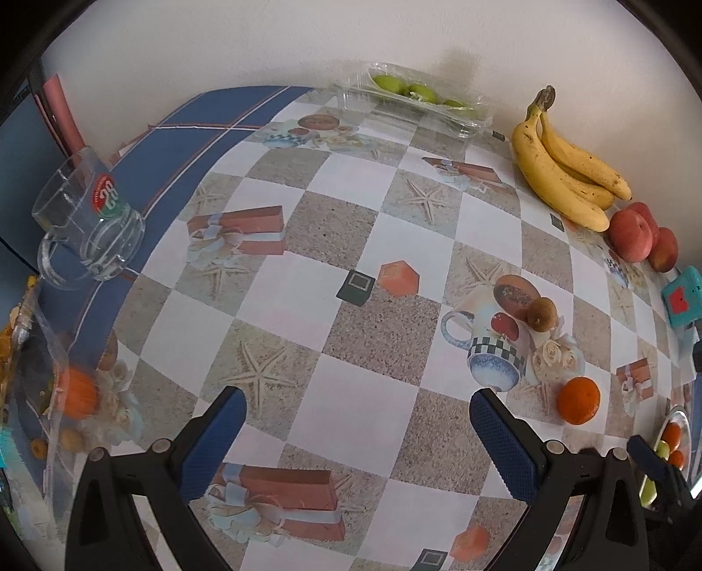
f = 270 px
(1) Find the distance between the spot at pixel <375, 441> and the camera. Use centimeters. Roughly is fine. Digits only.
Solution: 15
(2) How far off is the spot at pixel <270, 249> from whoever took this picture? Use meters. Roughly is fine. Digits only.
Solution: 0.19
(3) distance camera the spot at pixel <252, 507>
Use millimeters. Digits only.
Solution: 126
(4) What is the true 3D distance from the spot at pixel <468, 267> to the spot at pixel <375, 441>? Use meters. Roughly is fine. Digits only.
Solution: 0.14
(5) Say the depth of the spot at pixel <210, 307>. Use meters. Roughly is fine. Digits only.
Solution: 0.18
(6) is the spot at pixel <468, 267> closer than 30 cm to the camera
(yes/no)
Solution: yes
